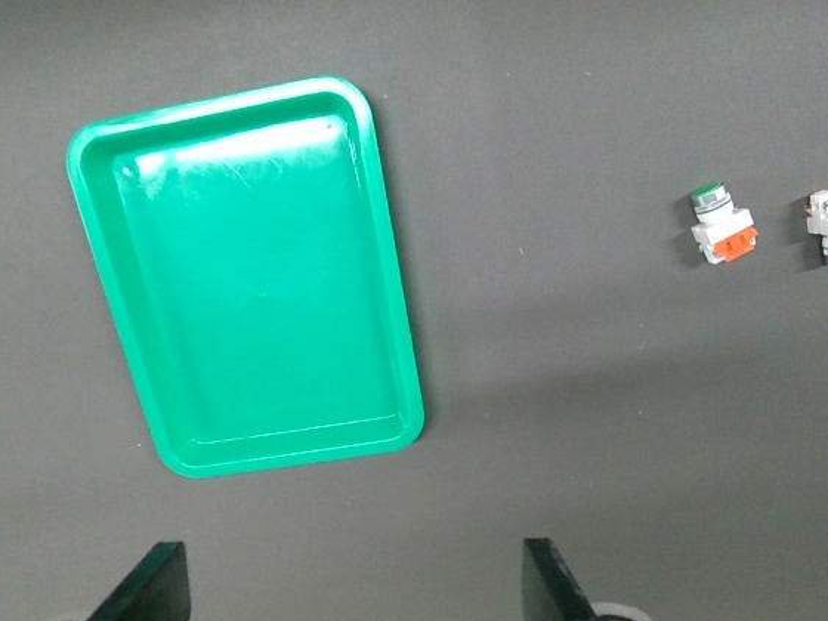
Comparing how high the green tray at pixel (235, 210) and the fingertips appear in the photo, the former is higher.
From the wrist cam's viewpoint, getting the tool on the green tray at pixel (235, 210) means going up.
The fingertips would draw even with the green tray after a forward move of 0.368 m.
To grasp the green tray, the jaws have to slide left.
